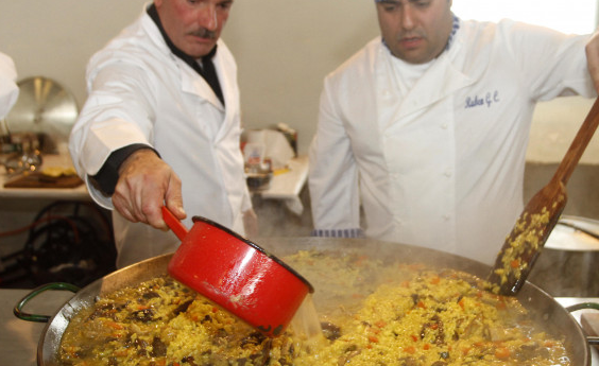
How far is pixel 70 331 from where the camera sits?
1501 mm

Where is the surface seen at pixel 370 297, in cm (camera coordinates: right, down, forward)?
(22, 36, 169)

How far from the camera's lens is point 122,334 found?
1.53 metres

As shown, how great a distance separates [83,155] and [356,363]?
1.00 m

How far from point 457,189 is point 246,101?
2753 mm

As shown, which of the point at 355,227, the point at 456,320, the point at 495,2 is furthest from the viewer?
the point at 495,2

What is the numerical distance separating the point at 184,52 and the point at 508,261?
1.67 meters

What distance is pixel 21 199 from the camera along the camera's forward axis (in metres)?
5.00

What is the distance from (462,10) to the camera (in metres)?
4.47

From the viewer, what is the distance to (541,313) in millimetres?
1524

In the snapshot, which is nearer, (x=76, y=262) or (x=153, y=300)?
(x=153, y=300)

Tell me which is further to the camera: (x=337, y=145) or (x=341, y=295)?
(x=337, y=145)

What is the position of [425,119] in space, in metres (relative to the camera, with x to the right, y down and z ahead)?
(0.55, -0.28, 2.40)

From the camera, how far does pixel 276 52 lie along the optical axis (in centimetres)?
466

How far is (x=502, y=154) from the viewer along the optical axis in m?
2.39

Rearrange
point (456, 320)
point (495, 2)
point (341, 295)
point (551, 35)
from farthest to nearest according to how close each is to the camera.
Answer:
point (495, 2), point (551, 35), point (341, 295), point (456, 320)

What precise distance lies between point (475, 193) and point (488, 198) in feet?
0.20

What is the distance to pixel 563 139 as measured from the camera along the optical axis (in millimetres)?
4412

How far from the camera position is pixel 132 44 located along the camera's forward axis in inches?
97.6

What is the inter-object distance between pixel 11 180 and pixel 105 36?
1.52 meters

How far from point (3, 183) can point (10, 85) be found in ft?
6.14

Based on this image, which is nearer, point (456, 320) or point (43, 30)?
point (456, 320)

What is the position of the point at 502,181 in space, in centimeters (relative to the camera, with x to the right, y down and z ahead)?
(90, 0, 239)
